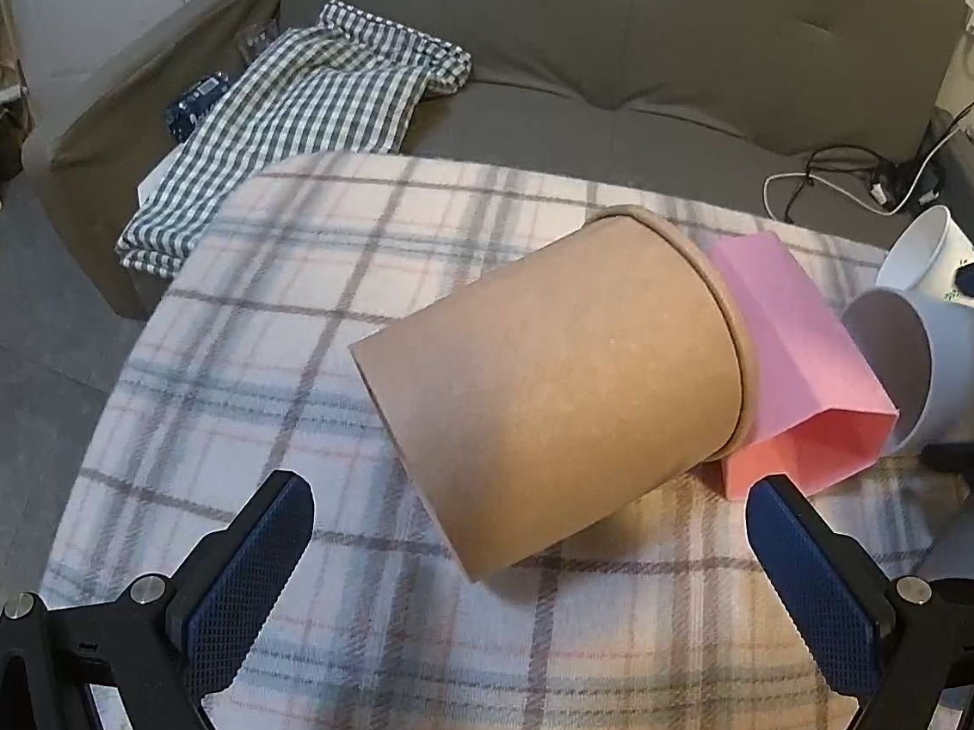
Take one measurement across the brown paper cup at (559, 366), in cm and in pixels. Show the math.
True size: about 6.9 cm
Edge pixels: (506, 265), (630, 501)
Size in the image = sqrt((630 - 506)^2 + (501 - 265)^2) = 267 px
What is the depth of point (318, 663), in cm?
12.6
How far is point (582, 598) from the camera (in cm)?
15.2
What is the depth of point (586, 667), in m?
0.138
